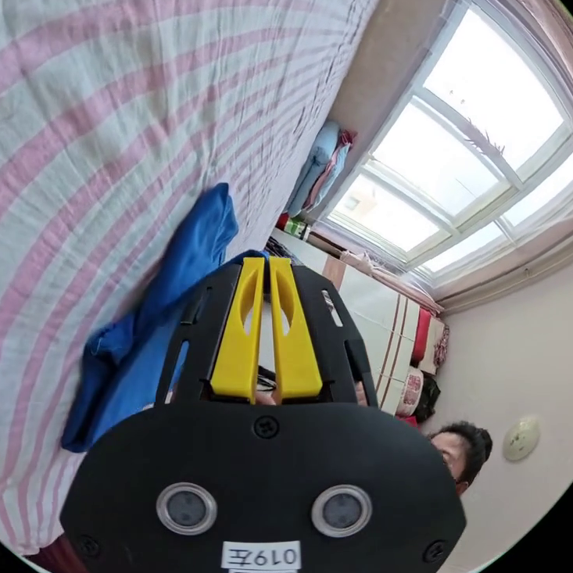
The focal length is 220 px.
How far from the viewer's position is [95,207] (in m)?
0.086

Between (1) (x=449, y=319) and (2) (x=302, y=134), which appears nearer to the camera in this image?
(2) (x=302, y=134)

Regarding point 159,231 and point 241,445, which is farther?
point 159,231

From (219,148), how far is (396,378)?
9.671 feet

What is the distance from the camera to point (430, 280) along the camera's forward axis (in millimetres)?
3201

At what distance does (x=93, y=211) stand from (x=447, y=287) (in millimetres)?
3883

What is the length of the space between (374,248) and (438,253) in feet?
3.083

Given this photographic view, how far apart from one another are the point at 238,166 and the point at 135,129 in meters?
0.219

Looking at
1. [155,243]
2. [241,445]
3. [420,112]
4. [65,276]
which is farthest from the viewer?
[420,112]

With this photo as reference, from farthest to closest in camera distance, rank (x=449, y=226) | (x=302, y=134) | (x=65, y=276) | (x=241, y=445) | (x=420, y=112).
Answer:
(x=449, y=226)
(x=420, y=112)
(x=302, y=134)
(x=65, y=276)
(x=241, y=445)

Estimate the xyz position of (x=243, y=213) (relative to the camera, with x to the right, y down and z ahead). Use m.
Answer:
(-0.086, -0.149, 0.423)

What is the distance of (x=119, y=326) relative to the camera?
15.3 cm

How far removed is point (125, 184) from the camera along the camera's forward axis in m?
0.100

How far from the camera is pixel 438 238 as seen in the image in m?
2.564

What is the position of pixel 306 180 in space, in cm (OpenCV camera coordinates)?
(15.6, -72.6, 140.5)

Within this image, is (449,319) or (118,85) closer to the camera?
(118,85)

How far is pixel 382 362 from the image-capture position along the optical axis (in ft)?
7.997

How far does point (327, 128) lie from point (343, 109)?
20.8 cm

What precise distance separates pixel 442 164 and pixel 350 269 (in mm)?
1567

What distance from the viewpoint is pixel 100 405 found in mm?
137

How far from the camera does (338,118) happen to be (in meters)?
1.307

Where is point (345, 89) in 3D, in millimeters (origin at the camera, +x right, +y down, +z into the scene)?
(449, -1273, 1066)

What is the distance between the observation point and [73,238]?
7.9 cm
